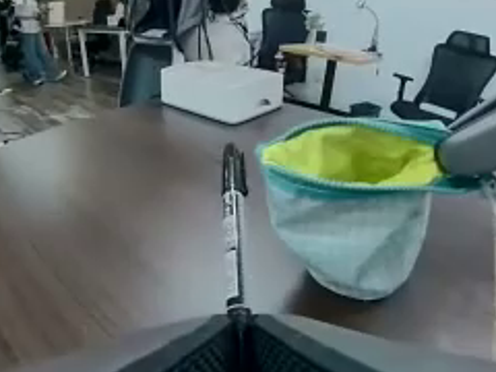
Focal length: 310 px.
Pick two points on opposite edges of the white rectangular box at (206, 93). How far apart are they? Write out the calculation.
True span ≈ 30.0 cm
Opposite edges: (162, 93), (282, 93)
Span in the image = 282 - 162 = 120 px
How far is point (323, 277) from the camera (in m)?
0.271
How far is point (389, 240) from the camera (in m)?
0.219
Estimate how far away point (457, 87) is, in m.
2.035
